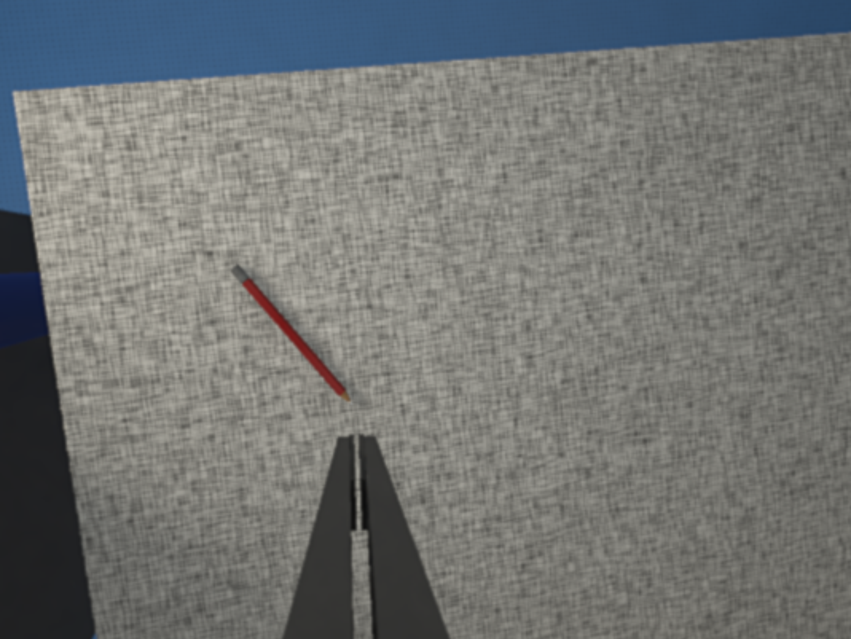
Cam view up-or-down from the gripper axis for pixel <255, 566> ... down
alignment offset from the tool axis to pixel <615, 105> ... 22.9 centimeters to the right; 5.2 centimeters up
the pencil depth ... 37.8 centimeters
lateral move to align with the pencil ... 4.6 centimeters to the left
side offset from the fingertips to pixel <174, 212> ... 13.2 centimeters to the left
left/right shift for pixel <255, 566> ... 7.6 centimeters to the left
